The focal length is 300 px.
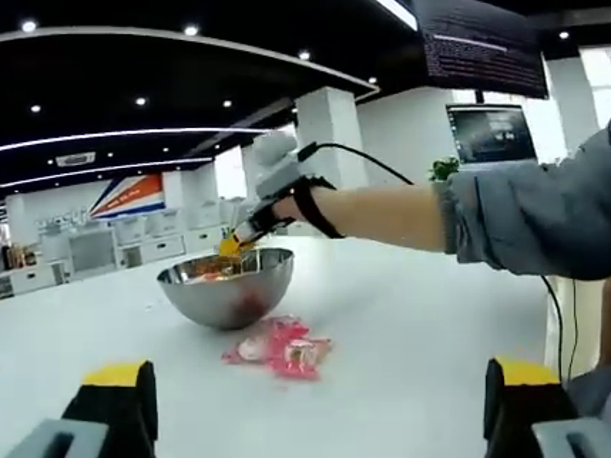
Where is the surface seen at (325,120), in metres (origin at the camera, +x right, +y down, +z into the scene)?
(0.299, -1.686, 4.441)

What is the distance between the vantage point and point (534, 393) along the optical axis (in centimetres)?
6.1

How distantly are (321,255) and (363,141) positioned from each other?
5176 mm

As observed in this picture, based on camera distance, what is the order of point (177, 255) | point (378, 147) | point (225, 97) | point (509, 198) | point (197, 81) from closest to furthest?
1. point (509, 198)
2. point (177, 255)
3. point (197, 81)
4. point (225, 97)
5. point (378, 147)

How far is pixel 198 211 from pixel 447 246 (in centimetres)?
260.0

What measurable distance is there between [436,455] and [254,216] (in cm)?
32.6

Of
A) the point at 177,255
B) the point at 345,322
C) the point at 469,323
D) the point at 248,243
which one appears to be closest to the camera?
the point at 469,323

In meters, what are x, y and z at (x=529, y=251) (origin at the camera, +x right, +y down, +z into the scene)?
(0.209, 0.022, 0.225)

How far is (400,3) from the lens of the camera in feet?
6.81

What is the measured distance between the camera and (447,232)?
28.0 cm

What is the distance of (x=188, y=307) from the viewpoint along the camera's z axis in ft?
1.11

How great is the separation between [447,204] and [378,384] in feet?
0.61

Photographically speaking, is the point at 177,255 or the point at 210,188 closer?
the point at 177,255

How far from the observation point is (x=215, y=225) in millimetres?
2760

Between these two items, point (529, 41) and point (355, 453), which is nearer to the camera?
point (355, 453)

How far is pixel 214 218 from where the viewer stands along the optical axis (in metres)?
2.74

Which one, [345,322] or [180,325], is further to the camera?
[180,325]

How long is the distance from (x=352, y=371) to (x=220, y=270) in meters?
0.29

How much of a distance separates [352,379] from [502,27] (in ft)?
3.91

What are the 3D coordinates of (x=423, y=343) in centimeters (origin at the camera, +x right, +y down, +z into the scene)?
(12.3, 12.2, 28.4)

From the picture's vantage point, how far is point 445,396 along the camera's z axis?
0.636 ft

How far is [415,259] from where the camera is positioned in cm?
61.2

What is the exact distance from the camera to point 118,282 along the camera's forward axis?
775 millimetres
